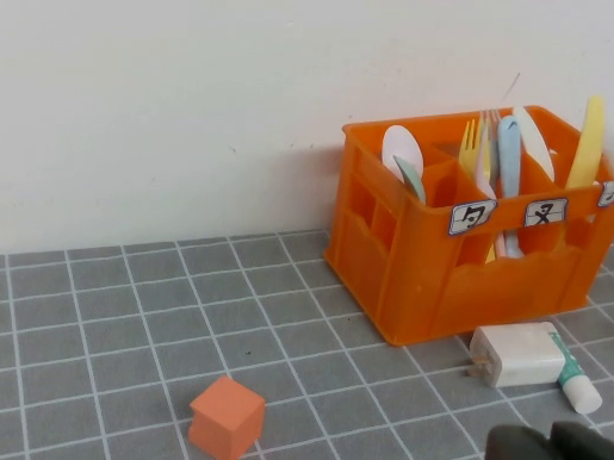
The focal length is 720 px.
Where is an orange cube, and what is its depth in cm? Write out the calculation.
Pixel: (229, 411)
Opposite edges: (204, 451), (246, 387)
Size in pixels = sqrt((246 - 204)^2 + (451 - 387)^2) = 77 px
Actual size: about 5.2 cm
Depth = focal length * actual size / size in pixels = 720 * 5.2 / 77 = 48.6 cm
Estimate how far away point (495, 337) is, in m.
0.570
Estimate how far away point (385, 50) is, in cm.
62.7
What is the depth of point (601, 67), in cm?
70.3
